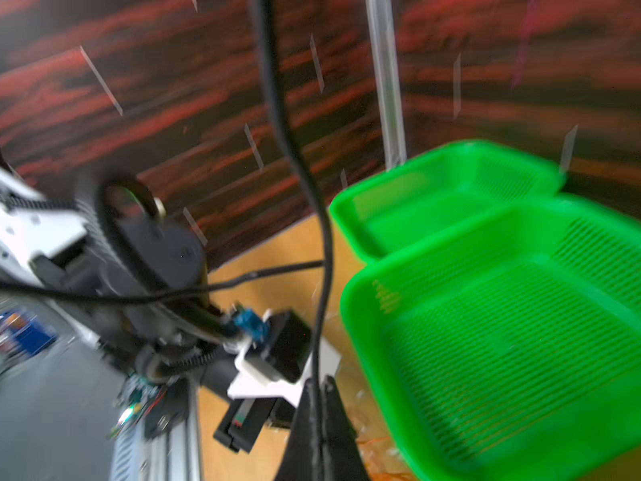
* **point 97,45 observed depth:** 500 millimetres
* **point 502,307 observed depth:** 414 millimetres
* **point 202,96 observed depth:** 610 millimetres
* **point 423,363 observed depth:** 387 millimetres
